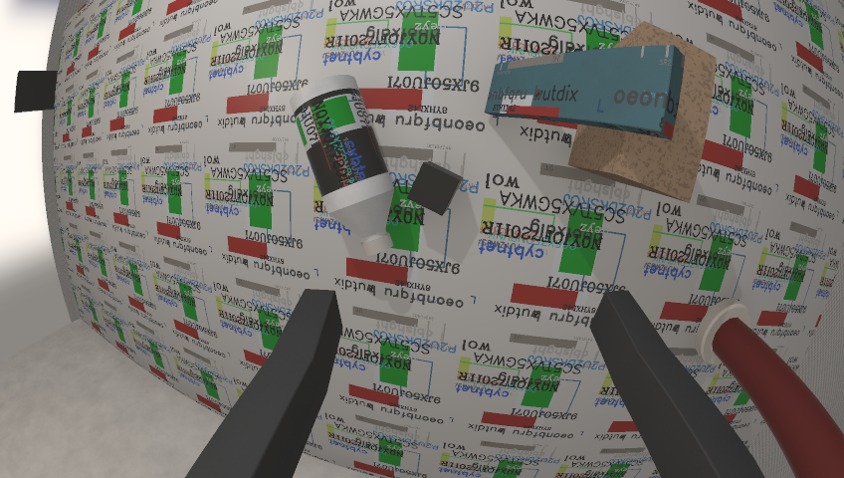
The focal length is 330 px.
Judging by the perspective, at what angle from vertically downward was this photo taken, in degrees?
19°

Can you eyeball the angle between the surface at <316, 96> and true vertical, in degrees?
78°

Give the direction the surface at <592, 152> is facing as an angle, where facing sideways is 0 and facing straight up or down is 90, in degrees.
0°

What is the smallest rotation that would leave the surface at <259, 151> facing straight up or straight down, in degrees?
0°

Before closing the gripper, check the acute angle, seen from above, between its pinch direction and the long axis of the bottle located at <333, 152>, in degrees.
69°

